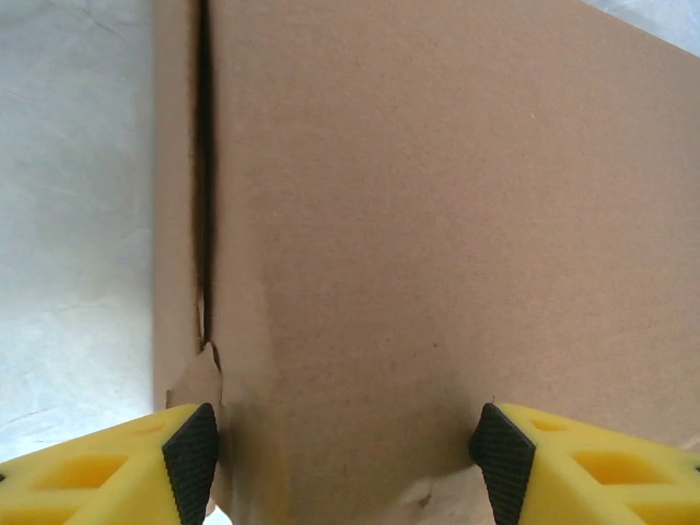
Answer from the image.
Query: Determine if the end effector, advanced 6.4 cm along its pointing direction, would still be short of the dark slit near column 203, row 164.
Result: no
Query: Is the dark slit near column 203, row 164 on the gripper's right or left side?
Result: left
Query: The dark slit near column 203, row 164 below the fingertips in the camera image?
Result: no
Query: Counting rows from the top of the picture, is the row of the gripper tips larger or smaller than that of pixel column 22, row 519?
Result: smaller
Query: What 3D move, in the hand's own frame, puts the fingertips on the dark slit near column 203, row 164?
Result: left 3.6 cm, up 4.7 cm and forward 4.1 cm
